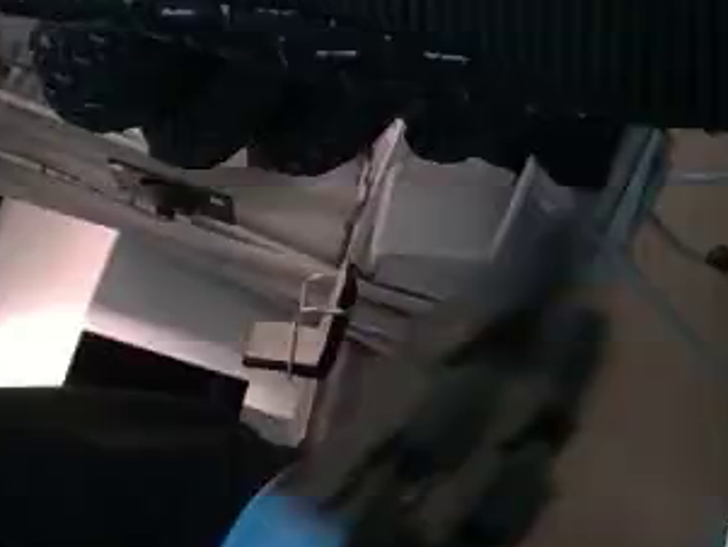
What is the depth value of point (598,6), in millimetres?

That's 71mm.

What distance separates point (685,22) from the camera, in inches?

Looks like 2.8in.

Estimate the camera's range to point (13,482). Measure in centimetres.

Roughly 57.0cm.

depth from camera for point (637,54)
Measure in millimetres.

The camera is 72mm from point (637,54).

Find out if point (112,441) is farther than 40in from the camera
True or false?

False

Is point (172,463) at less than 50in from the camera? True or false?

True

